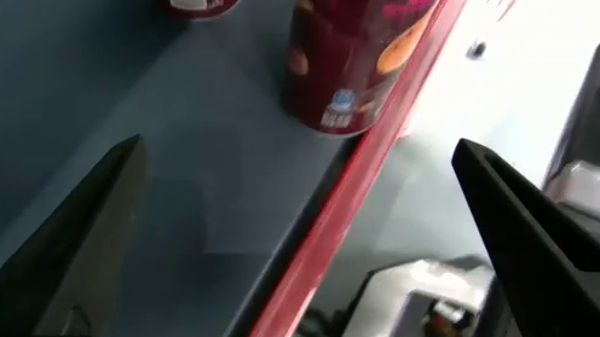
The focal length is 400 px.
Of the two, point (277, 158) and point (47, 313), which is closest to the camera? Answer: Point (47, 313)
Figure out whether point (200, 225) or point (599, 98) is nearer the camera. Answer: Point (200, 225)
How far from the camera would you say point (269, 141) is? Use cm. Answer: Approximately 24.6 centimeters
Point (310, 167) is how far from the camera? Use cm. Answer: Approximately 24.2 centimeters
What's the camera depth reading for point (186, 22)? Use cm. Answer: Approximately 27.7 centimeters
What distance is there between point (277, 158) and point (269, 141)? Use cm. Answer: Approximately 1.3 centimeters
